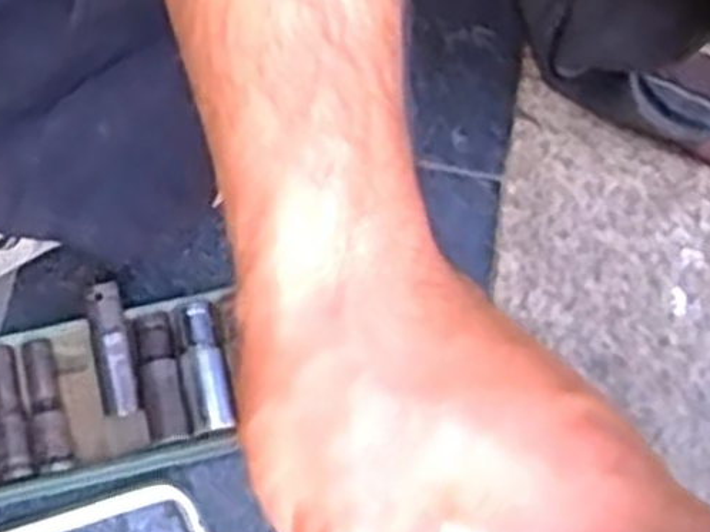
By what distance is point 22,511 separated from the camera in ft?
2.10

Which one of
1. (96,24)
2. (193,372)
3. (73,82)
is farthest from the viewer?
(193,372)

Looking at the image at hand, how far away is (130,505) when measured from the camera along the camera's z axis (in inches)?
25.75

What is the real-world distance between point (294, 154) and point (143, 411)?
43.6 cm

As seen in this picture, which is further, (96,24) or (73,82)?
(73,82)

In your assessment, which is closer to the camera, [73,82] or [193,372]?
[73,82]

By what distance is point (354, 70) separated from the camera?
0.25 meters

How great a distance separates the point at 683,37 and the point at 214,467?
37.7 cm

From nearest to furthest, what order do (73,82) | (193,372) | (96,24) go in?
(96,24) < (73,82) < (193,372)

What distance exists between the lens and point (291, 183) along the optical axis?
0.25 metres

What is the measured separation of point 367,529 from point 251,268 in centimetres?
6.4

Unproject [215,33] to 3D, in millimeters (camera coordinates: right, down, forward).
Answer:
(-33, -54, 258)

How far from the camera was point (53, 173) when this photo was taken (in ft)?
1.83

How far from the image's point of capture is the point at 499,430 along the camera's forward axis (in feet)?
0.81

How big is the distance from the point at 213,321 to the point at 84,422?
0.10 metres

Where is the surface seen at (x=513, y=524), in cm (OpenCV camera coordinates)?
(3.4, 5.5, 24.6)

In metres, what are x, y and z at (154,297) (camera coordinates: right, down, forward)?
(-0.127, 0.020, 0.701)

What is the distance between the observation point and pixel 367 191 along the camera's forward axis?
0.832 ft

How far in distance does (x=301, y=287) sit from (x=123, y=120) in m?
0.31

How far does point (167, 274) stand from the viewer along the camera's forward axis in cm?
70.9

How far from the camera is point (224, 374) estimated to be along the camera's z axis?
2.181 feet

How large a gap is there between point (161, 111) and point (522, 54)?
1.101ft
